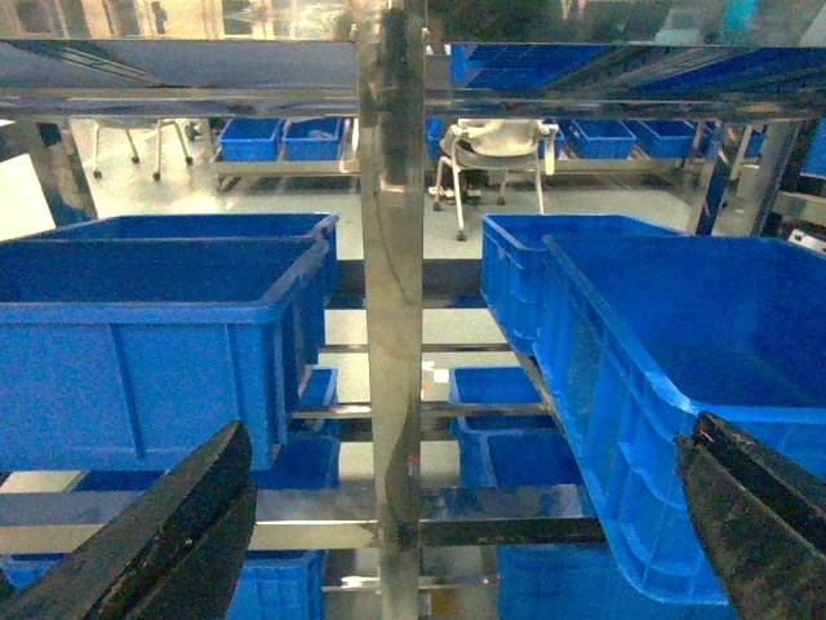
Q1. How far is the rack at [377, 41] from the tool's pointing line, up or down, in the wrist camera image? Measure in cm. Leave out the unit. Use signs: + is up.
A1. 5.8

Q2. How far ahead of your fingertips is the rack at [377, 41], counting only the way the gripper faces? Measure in cm. Leave out the unit.
A2. 23.0

Q3. Relative to my fingertips, how far to the side is the rack at [377, 41]? Measure in cm. Leave out the unit. Count right as positive.
A3. -3.2

